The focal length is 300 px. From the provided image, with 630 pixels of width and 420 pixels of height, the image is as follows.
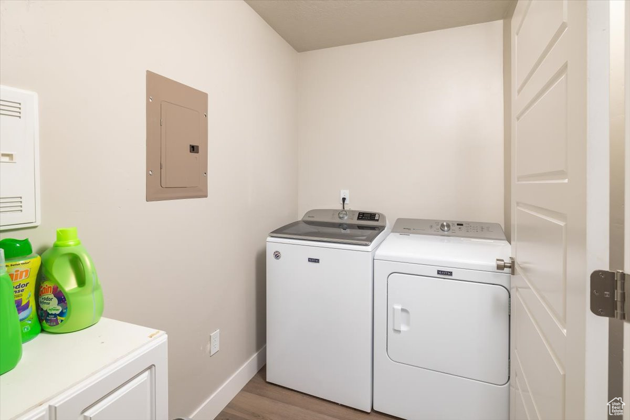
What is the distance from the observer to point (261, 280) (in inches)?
84.2

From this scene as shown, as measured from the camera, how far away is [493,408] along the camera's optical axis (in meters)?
1.49

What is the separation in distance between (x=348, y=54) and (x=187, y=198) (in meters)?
1.79

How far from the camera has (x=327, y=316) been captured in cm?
177

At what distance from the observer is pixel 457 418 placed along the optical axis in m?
1.56

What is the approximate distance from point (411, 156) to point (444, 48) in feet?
2.62

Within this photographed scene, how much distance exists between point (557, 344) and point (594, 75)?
633 mm

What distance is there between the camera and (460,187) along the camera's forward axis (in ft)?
7.18

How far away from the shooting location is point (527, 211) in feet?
3.47

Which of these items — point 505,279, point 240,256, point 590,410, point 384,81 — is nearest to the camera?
point 590,410

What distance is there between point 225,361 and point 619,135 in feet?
6.38

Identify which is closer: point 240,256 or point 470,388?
point 470,388

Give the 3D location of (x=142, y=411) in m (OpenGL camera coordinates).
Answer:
(-0.40, -0.47, -0.70)

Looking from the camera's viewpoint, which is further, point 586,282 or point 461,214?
point 461,214

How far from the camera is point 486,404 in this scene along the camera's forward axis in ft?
4.92

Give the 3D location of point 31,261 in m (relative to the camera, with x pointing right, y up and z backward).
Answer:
(-0.74, -0.14, -0.79)

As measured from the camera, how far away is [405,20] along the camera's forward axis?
2.05 m

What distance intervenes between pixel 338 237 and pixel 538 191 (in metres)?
1.06

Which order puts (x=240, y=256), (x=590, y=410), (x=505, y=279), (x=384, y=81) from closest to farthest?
1. (x=590, y=410)
2. (x=505, y=279)
3. (x=240, y=256)
4. (x=384, y=81)

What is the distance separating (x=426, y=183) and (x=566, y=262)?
5.30 feet

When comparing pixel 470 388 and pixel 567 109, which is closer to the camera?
pixel 567 109

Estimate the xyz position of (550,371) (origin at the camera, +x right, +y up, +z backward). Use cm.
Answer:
(63, -43, -81)

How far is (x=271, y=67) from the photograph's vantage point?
86.4 inches
